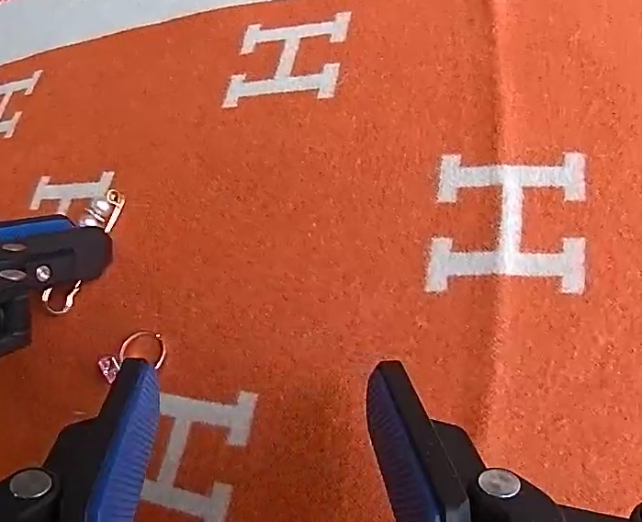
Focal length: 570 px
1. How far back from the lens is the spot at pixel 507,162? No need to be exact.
Along the camera's viewing axis, the spot at pixel 507,162 is 16 cm out.
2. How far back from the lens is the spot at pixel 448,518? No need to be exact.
Along the camera's viewing axis, the spot at pixel 448,518 is 7 cm out.
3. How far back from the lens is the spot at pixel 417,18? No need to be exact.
Along the camera's viewing axis, the spot at pixel 417,18 is 20 cm out.
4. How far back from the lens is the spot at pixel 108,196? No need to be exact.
Along the camera's viewing axis, the spot at pixel 108,196 is 21 cm out.
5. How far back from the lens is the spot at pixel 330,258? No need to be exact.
Along the camera's viewing axis, the spot at pixel 330,258 is 17 cm out.
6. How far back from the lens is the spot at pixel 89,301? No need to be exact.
Along the camera's viewing axis, the spot at pixel 89,301 is 19 cm out.
